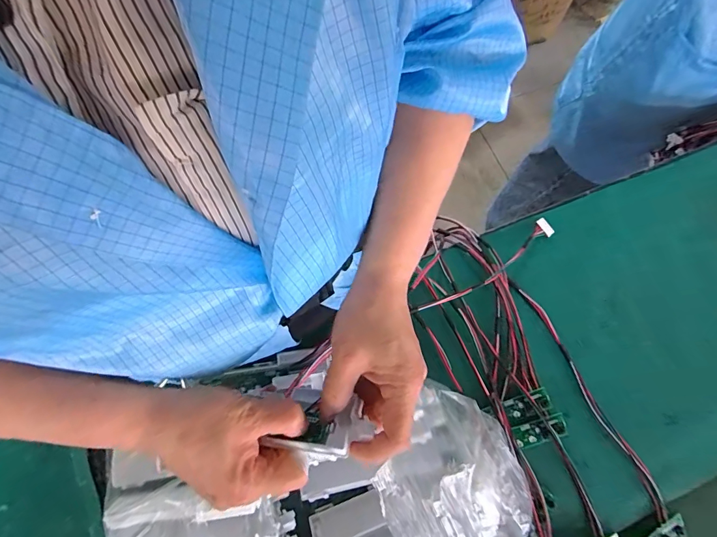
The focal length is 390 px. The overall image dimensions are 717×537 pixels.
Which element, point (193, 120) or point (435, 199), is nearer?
point (193, 120)

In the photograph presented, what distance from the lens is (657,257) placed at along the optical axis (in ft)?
1.680

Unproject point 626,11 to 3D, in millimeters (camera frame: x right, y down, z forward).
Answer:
(426, -408, 620)

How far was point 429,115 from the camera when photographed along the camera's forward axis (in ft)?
0.907

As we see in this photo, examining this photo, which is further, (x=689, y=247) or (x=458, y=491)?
(x=689, y=247)

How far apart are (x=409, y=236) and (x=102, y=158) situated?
0.194 m

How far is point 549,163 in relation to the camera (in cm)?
94.1

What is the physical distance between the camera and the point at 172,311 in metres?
0.234

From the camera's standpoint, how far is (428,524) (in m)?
0.331

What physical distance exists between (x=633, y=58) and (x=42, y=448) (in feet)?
3.059

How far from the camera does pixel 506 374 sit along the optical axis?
43.9 cm

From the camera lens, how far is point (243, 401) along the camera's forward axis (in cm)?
25.9

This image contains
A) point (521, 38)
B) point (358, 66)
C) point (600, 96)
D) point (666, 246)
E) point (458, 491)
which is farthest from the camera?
point (600, 96)

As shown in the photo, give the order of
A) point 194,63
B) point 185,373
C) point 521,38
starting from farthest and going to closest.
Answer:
point 521,38 > point 185,373 > point 194,63

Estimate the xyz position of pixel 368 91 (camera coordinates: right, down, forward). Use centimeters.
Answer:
(0.5, -8.4, 18.5)

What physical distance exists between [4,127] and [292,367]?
0.339 meters

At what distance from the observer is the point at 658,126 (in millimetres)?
678

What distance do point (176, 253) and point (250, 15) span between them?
99 mm

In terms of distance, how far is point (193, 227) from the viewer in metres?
0.160

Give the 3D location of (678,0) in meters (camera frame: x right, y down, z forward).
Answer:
(0.432, -0.362, 0.528)

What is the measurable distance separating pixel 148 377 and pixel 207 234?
0.131 meters

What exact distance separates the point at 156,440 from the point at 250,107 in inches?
8.39
